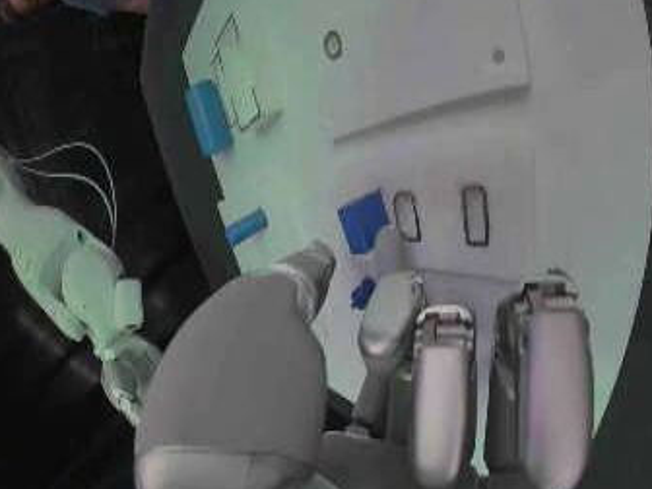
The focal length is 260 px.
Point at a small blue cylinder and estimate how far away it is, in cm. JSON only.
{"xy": [206, 109], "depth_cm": 21.0}
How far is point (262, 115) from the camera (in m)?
0.17
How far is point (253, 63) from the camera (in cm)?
15.2
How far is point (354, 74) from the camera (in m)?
0.12
